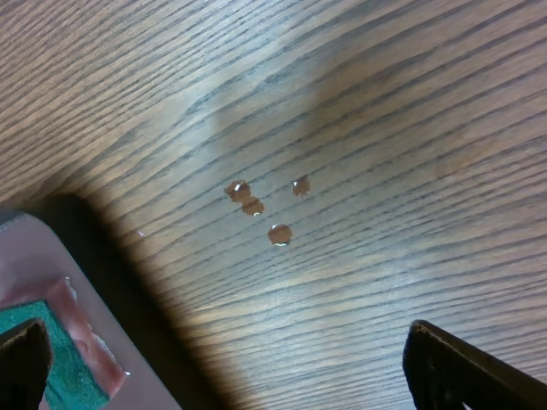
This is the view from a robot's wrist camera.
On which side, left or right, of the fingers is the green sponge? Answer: left
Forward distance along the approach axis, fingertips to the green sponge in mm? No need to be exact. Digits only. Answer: 102
